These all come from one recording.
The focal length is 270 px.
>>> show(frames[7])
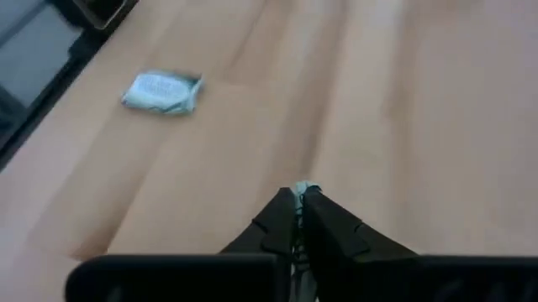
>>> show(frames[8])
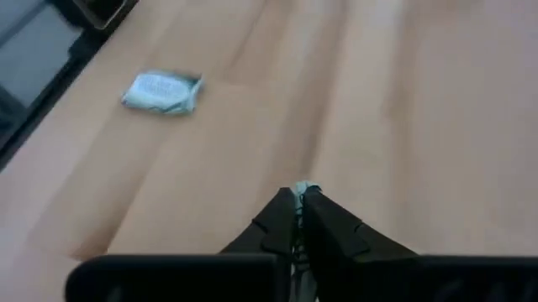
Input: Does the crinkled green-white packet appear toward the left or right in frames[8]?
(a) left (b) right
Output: (a)
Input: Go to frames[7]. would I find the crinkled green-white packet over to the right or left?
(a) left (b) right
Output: (a)
